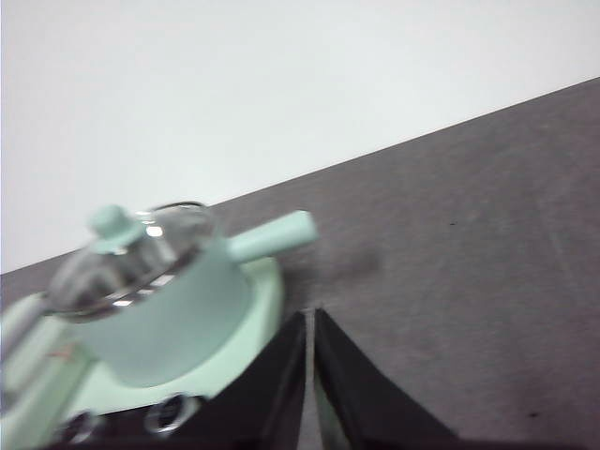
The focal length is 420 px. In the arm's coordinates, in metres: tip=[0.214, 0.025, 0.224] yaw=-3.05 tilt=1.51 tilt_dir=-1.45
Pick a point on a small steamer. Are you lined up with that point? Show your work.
Small steamer: pixel (173, 323)
Where the gripper would land if it went straight down: below the picture
Offset right in the picture ≈ -0.153 m
Offset up in the picture ≈ 0.173 m
Picture right, in the arm's axes = (cos(yaw), sin(yaw)) = (cos(-3.05), sin(-3.05)) = (-0.996, -0.091)
Picture up, in the arm's axes = (-sin(yaw), cos(yaw)) = (0.091, -0.996)
Move = offset right × picture right + offset up × picture up = -0.153 × (-0.996, -0.091) + 0.173 × (0.091, -0.996) = (0.168, -0.158) m
Target = tip + move = (0.214, 0.025) + (0.168, -0.158) = (0.382, -0.133) m
Distance to move = √(0.168² + (-0.158)²) = 0.231 m
Lined up (within 0.02 m)? 0.231 ≥ 0.02, so no
